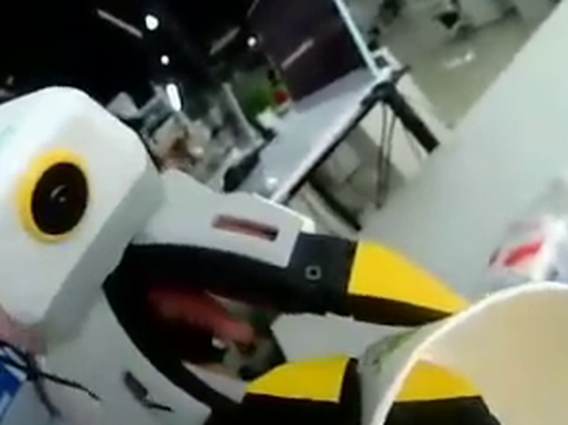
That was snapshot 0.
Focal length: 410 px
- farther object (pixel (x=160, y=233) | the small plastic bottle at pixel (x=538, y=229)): the small plastic bottle at pixel (x=538, y=229)
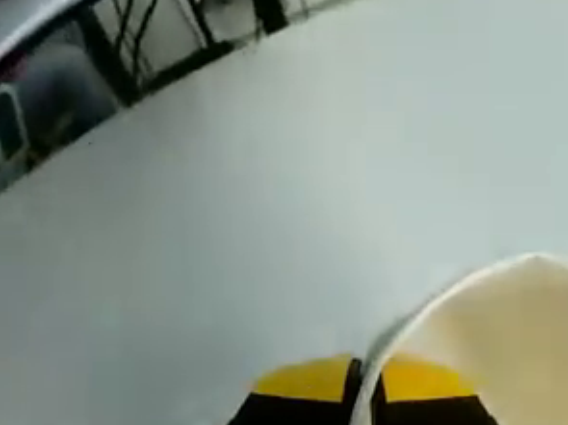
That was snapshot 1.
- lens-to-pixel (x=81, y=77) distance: 111.4cm
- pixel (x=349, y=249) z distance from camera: 23.8cm
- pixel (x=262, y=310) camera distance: 23.3cm
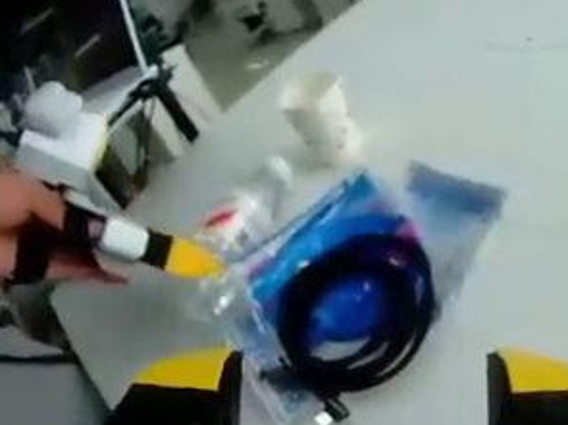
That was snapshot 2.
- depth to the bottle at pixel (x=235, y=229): 34.5cm
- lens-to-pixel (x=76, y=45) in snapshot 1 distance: 108.5cm
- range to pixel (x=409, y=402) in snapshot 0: 8.1cm
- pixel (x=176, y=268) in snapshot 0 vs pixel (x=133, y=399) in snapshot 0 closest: pixel (x=133, y=399) in snapshot 0
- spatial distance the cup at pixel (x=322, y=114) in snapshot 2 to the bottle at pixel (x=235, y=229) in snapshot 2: 13.7cm
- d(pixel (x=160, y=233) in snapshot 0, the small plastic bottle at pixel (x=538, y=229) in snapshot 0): 23.6cm
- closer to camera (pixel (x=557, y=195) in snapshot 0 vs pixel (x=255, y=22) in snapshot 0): pixel (x=557, y=195) in snapshot 0
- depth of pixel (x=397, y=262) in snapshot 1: 22.5cm
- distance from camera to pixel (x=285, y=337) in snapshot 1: 22.0cm
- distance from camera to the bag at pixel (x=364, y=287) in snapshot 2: 26.9cm
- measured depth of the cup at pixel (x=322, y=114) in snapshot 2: 37.8cm
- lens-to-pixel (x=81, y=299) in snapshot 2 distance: 49.4cm
